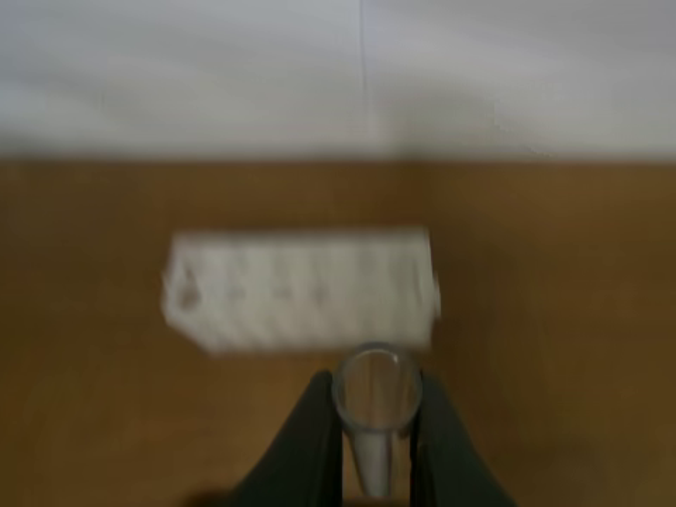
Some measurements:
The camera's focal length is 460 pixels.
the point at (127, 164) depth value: 491mm
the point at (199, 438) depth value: 359mm
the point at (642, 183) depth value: 418mm
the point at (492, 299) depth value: 384mm
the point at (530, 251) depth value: 399mm
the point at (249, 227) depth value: 441mm
